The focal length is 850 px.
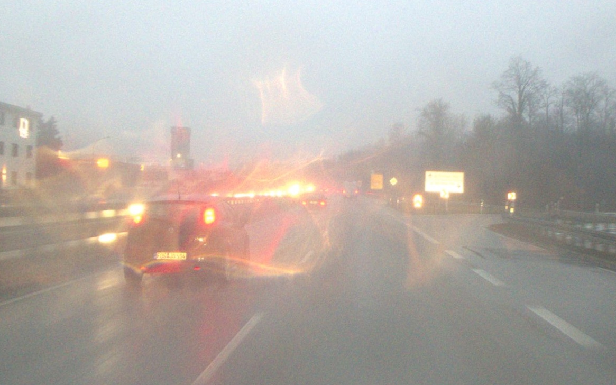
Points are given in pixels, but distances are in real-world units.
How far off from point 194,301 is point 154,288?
0.60 m

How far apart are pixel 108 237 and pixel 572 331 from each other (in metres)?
6.74

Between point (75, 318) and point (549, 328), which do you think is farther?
point (75, 318)

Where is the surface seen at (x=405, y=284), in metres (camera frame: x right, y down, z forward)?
(7.59, 6.86, 66.47)

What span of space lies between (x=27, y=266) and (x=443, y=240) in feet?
149

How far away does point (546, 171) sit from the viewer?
229ft

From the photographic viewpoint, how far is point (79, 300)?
12.3 m

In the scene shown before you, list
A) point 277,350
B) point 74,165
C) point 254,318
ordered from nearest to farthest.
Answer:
1. point 277,350
2. point 254,318
3. point 74,165

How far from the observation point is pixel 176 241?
12.7 m

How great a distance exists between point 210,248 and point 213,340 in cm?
372

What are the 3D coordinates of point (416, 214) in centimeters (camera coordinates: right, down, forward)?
(772, 153, 6000)

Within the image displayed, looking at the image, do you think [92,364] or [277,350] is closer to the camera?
[92,364]

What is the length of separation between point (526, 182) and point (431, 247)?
10.6 m

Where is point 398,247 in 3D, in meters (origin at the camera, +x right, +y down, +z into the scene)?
(7.14, 4.12, 66.62)

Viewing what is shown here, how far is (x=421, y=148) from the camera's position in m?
66.6

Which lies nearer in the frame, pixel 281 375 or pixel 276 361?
pixel 281 375

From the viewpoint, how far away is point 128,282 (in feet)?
41.4

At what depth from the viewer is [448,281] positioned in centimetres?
6607

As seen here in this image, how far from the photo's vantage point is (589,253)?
22.8 metres

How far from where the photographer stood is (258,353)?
27.5ft

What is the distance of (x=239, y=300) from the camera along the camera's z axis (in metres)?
12.4

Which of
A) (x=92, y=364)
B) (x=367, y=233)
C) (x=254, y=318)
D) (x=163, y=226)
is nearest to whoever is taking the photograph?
(x=92, y=364)

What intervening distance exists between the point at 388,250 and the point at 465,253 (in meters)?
5.99
